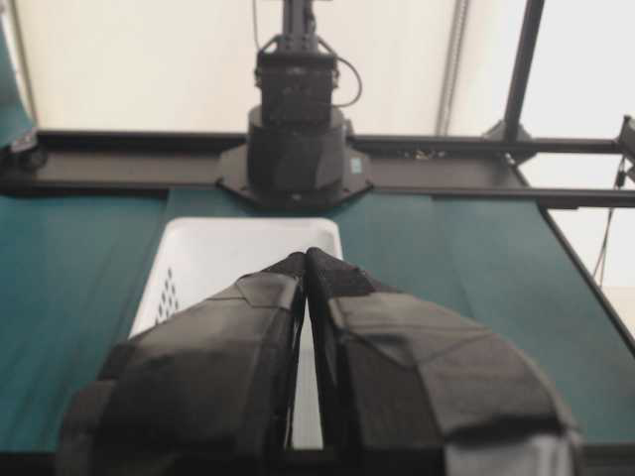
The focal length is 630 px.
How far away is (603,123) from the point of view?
1362 millimetres

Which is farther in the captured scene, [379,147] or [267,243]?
[379,147]

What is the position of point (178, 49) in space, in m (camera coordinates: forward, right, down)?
(1.260, -0.255, -0.370)

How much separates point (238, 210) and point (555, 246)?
1.172 feet

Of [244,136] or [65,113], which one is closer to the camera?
[244,136]

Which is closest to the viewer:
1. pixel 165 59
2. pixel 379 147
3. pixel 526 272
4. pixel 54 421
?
pixel 54 421

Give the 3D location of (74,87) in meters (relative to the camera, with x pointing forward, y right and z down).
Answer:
(1.301, -0.477, -0.303)

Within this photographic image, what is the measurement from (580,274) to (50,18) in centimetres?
108.2

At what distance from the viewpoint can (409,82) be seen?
1275 mm

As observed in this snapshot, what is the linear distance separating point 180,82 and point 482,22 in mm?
614

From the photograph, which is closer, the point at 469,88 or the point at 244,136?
the point at 244,136

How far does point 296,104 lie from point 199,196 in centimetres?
14.7

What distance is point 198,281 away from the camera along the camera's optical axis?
0.518m

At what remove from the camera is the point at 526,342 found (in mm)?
576

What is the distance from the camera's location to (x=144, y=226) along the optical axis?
2.203ft

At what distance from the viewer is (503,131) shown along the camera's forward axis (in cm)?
88.2

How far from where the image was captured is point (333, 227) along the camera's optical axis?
0.508 metres

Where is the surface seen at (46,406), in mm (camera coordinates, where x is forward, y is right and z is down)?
(458, -189, 126)

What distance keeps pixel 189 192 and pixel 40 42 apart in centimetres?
76.5

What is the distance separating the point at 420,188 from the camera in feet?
2.534

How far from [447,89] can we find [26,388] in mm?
1032

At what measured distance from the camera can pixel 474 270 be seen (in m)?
0.669

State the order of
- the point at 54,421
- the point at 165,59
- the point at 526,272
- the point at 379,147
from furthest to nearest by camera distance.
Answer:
the point at 165,59
the point at 379,147
the point at 526,272
the point at 54,421
